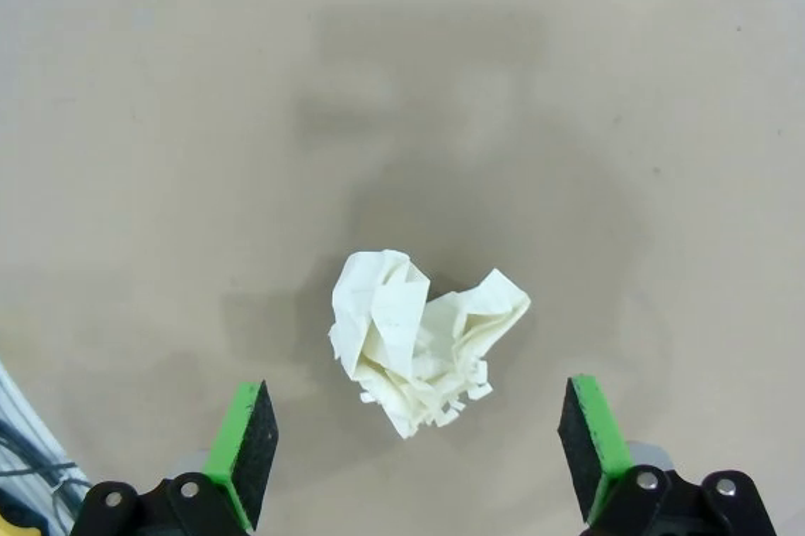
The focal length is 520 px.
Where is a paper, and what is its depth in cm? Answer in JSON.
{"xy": [446, 341], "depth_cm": 17.8}
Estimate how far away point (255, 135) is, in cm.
17.4
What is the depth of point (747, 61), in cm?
16.7
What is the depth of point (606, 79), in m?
0.17
